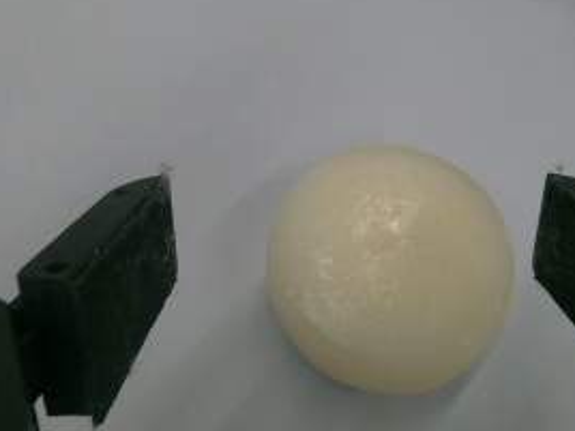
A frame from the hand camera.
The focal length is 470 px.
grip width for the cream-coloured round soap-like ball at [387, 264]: 6 cm
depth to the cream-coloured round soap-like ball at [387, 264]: 12 cm
